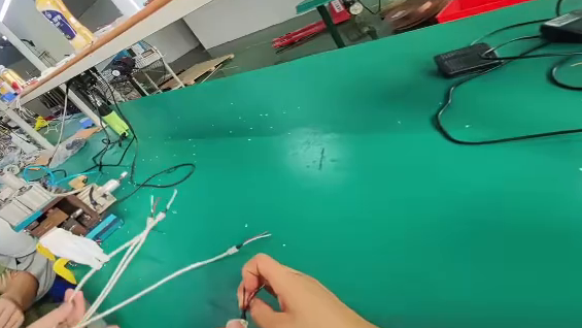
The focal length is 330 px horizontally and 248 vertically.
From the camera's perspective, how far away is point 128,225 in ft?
2.177

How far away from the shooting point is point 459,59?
73.9cm

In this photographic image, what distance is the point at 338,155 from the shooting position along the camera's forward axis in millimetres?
668

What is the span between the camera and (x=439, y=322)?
794 mm

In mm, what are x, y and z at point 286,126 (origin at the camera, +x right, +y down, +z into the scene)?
(-15, -114, 807)

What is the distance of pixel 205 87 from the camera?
1.349 m

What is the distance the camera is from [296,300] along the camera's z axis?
12.73 inches

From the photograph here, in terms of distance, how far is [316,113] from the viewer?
0.815 m

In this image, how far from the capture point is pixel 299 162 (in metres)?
0.663

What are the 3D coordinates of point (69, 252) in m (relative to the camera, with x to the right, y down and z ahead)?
(-0.403, 0.233, 0.539)

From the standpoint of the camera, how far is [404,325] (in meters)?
0.787

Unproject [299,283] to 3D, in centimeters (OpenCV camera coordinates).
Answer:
(0.2, 14.1, 33.7)
